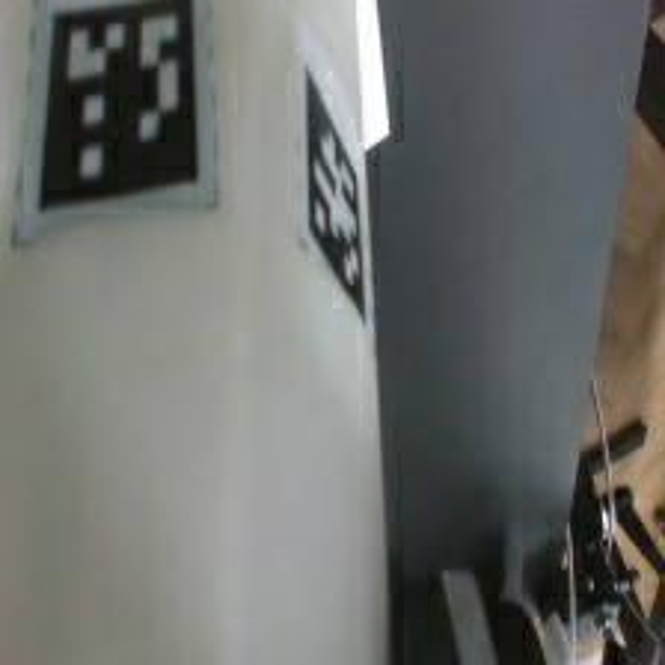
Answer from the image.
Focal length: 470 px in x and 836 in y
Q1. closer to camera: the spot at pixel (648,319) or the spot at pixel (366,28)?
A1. That would be the spot at pixel (366,28).

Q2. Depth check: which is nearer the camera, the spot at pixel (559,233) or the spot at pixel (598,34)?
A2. the spot at pixel (598,34)

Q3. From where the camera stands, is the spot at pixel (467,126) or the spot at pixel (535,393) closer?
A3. It's the spot at pixel (467,126).

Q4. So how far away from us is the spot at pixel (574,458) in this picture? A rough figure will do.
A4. It's 17 in away.

